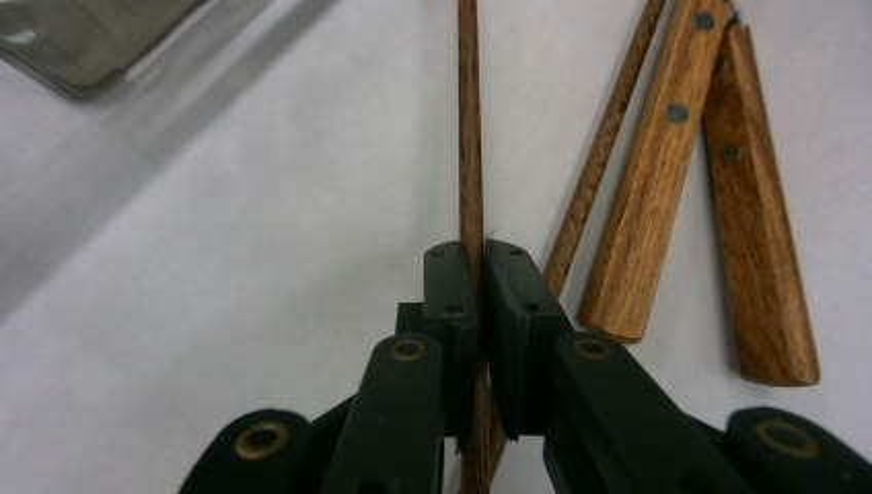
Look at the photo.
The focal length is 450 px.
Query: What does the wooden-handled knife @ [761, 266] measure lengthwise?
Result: 9.4 centimetres
